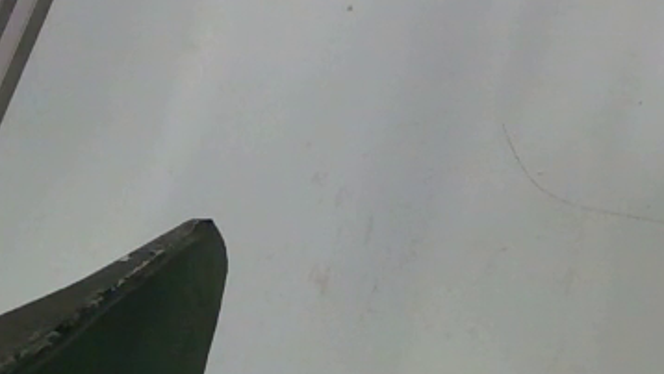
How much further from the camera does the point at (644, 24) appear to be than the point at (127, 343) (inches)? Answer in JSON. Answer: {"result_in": 9.4}
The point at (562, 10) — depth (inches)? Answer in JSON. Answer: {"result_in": 14.2}
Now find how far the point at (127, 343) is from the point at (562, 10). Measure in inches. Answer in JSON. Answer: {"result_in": 11.9}
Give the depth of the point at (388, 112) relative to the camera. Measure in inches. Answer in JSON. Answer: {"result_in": 14.5}
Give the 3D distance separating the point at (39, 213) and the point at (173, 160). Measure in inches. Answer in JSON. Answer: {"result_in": 2.6}
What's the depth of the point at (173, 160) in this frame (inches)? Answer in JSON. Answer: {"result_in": 15.1}
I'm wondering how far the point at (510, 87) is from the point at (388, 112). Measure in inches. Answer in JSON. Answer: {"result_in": 2.3}
